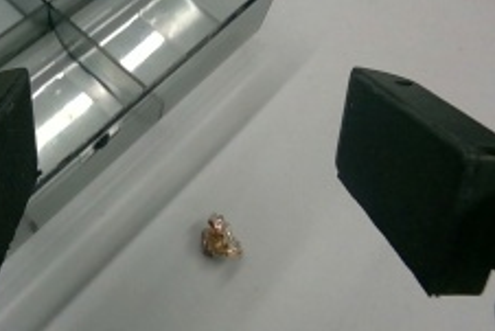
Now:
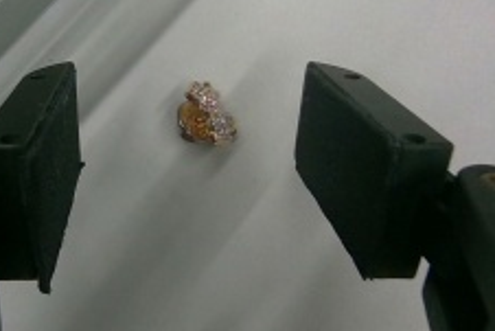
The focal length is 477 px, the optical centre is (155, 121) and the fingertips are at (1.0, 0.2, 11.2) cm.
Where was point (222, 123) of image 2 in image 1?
[233, 243]
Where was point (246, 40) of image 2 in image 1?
[248, 189]
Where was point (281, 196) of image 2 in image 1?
[277, 303]
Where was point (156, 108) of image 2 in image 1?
[184, 233]
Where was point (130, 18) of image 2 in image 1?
[167, 171]
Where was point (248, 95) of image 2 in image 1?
[250, 229]
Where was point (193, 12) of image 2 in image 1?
[211, 169]
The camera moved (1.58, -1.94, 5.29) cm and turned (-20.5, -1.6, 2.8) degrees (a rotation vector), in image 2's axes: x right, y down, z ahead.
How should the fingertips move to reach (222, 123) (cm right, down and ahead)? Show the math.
Match in image 1: (233, 243)
Lens distortion: small
Corrected for the turn = (233, 243) rotated by (20.5, 1.6, -2.8) degrees = (246, 66)
Parallax in y = 66 - 123 = -57 px
Pixels from centre = 66 - 121 = -55 px
Depth = (focal length * move down - pixels from centre * move ahead) / parallax = (477 * (-1.94) - (-55) * 5.29) / (-57) = (-925.38 - (-290.95)) / (-57) = -634.43 / (-57) = 11.1 cm
Right of the camera = (x - centre x) * depth / focal length = (222 - 155) * 11.1 / 477 = 1.6 cm
Down from the camera = (y - centre y) * depth / focal length = (123 - 121) * 11.1 / 477 = 0.0 cm
Offset = (right, down, depth) - fingertips = (1.6, 0.0, 11.1) - (1.0, 0.2, 11.2) = (0.6, -0.2, -0.1) cm
Between the fingers? yes
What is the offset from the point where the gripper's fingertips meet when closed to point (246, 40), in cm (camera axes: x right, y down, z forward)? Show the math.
Match in image 1: (248, 189)
Lens distortion: small
Corrected for the turn = (248, 189) rotated by (20.5, 1.6, -2.8) degrees = (263, 11)
Parallax in y = 11 - 40 = -29 px
Pixels from centre = 11 - 121 = -110 px
Depth = (focal length * move down - pixels from centre * move ahead) / parallax = (477 * (-1.94) - (-110) * 5.29) / (-29) = (-925.38 - (-581.9)) / (-29) = -343.48 / (-29) = 11.8 cm
Right of the camera = (x - centre x) * depth / focal length = (246 - 155) * 11.8 / 477 = 2.3 cm
Down from the camera = (y - centre y) * depth / focal length = (40 - 121) * 11.8 / 477 = -2.0 cm
Offset = (right, down, depth) - fingertips = (2.3, -2.0, 11.8) - (1.0, 0.2, 11.2) = (1.3, -2.2, 0.6) cm
Between the fingers? no
